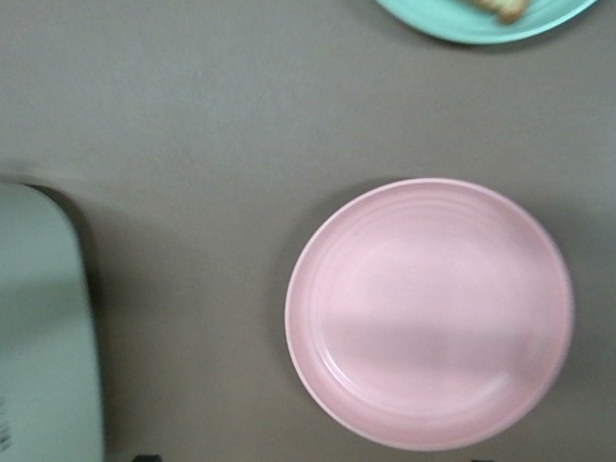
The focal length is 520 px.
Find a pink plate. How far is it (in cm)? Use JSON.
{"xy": [429, 314], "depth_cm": 38.3}
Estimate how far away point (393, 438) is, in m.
0.395
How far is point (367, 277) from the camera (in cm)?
37.7
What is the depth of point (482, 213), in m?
0.360
